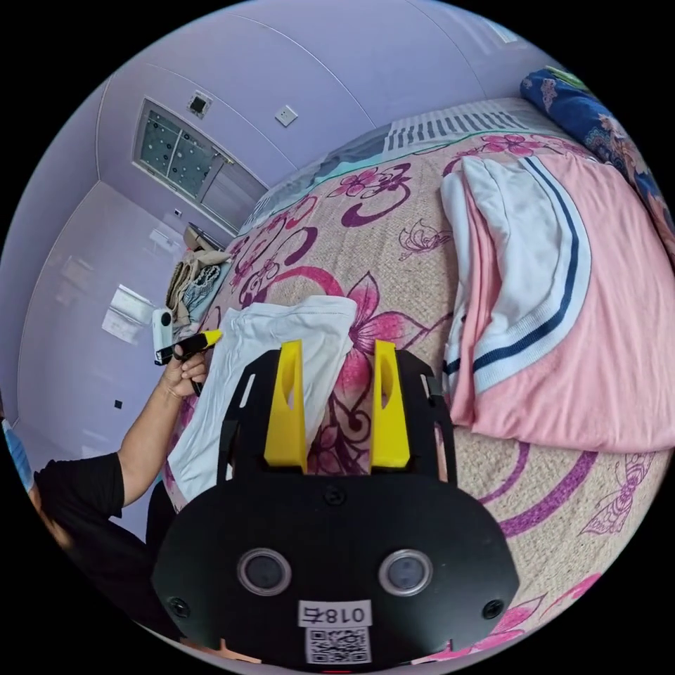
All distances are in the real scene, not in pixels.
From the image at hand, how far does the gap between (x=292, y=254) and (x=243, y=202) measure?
1.686 metres

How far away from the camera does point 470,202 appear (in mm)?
159

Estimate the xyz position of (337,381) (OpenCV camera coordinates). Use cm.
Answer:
(-0.3, 3.8, 20.9)

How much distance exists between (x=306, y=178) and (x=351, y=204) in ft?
2.160

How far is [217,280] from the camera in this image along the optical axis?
2.238 feet

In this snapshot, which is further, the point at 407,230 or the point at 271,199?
the point at 271,199

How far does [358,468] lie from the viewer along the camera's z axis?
15.8 cm

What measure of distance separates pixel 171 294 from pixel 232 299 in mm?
307

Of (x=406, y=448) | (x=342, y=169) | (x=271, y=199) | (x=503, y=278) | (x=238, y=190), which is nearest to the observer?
(x=406, y=448)

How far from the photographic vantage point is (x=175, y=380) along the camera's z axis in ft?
1.068

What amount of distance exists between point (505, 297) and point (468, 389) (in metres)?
0.073

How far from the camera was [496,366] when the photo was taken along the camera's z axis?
106 mm

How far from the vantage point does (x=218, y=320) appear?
0.547m

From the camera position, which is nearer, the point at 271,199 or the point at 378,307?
the point at 378,307

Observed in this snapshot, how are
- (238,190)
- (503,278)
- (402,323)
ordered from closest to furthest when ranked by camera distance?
(503,278)
(402,323)
(238,190)

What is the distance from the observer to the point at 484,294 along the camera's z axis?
5.19 inches

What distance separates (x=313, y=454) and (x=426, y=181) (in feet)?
1.466

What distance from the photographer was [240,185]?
1.200 m

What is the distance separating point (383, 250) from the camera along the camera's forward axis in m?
0.245

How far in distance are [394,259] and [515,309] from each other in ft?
0.520

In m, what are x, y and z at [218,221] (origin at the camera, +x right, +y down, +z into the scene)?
(-1.330, -1.342, 1.667)

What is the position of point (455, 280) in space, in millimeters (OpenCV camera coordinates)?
(115, -64, 172)
